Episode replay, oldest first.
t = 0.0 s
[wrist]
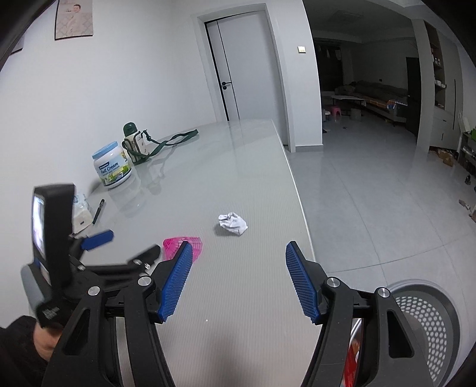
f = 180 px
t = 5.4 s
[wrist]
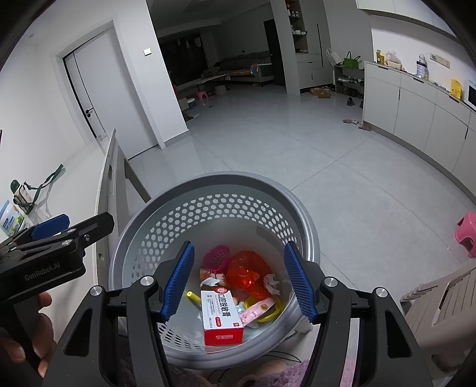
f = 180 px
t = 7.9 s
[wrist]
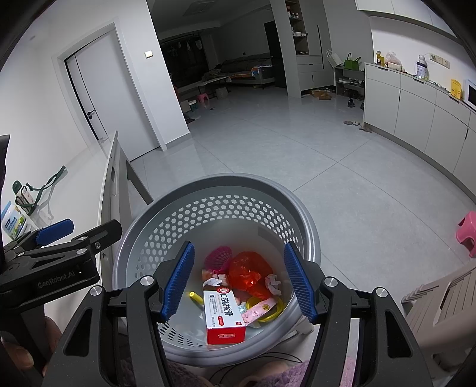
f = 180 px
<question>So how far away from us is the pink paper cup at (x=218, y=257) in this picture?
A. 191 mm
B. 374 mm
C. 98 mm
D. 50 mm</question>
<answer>B</answer>
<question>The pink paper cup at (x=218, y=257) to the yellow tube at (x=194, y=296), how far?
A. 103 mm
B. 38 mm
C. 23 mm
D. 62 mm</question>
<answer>A</answer>
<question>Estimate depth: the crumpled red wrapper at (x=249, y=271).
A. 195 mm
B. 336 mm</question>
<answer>B</answer>
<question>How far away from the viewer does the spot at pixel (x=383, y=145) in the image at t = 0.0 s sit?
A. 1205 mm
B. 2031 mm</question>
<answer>B</answer>
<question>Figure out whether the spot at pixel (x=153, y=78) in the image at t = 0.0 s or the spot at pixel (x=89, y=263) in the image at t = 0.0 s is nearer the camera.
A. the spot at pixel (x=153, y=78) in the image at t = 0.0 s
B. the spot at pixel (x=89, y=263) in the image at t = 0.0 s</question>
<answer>B</answer>
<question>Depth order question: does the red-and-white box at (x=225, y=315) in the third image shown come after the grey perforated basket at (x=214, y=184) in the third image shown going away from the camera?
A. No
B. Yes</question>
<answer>A</answer>
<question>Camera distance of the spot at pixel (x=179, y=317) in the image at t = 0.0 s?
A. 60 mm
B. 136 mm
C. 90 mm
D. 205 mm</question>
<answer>D</answer>
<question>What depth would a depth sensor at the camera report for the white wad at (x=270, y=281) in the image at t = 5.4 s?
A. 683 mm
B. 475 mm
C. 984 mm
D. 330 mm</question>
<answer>D</answer>
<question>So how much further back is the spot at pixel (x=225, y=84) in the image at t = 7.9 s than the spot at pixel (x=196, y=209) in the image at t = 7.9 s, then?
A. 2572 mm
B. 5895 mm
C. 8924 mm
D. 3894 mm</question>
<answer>D</answer>
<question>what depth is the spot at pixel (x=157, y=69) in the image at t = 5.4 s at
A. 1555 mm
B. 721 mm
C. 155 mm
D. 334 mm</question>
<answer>A</answer>
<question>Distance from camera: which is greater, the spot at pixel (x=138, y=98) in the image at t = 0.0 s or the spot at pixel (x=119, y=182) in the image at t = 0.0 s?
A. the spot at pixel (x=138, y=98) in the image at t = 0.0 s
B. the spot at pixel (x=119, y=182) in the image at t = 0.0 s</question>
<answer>A</answer>
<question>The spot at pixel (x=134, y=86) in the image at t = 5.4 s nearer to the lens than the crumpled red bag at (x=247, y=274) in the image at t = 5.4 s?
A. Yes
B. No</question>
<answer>B</answer>
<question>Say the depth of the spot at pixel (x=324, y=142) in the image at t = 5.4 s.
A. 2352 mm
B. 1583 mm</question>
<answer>B</answer>
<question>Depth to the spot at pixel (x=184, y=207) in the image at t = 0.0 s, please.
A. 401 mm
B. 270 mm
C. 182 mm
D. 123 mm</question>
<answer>A</answer>
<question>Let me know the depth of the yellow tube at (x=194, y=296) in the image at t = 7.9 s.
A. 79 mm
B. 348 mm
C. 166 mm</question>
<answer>B</answer>
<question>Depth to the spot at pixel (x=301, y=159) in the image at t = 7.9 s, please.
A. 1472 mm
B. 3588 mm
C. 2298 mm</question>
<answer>A</answer>
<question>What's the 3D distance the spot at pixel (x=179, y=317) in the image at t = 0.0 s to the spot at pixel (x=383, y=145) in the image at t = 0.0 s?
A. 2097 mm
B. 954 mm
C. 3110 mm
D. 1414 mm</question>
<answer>C</answer>
